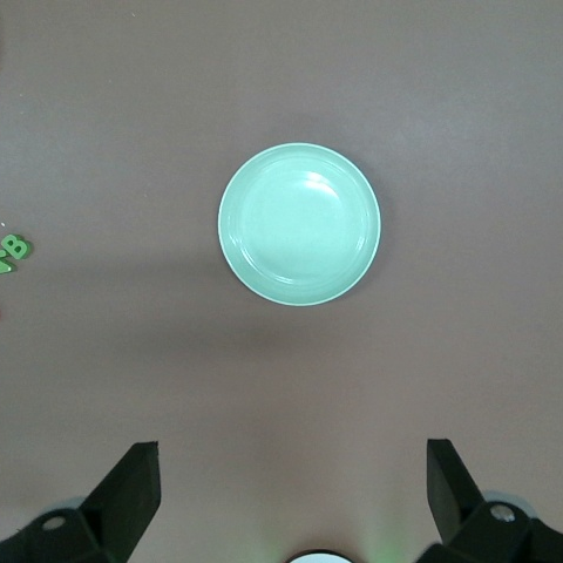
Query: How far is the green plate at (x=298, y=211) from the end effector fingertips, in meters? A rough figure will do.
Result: 0.43 meters
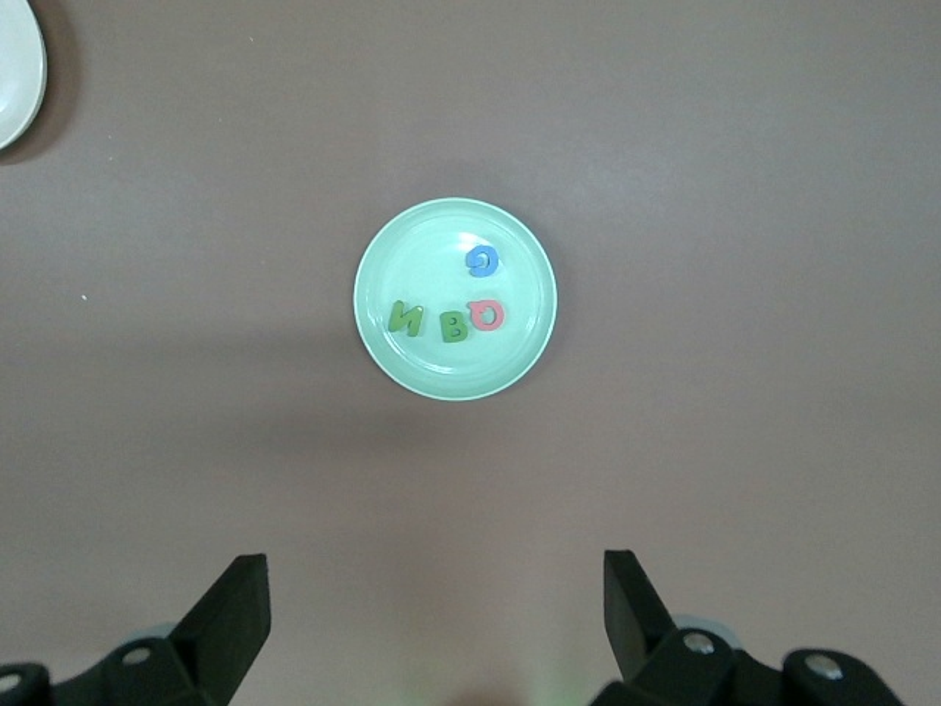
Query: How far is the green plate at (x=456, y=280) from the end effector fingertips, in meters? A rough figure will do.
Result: 0.43 meters
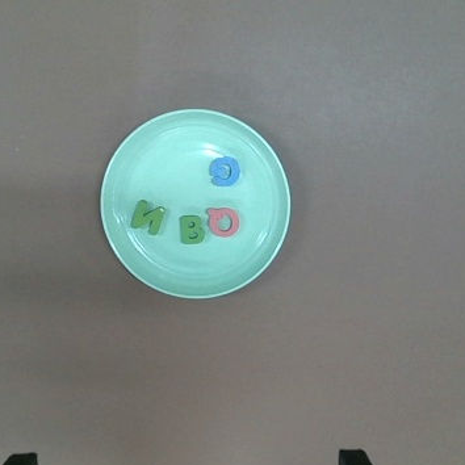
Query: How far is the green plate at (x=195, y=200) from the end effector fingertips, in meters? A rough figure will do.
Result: 0.41 meters
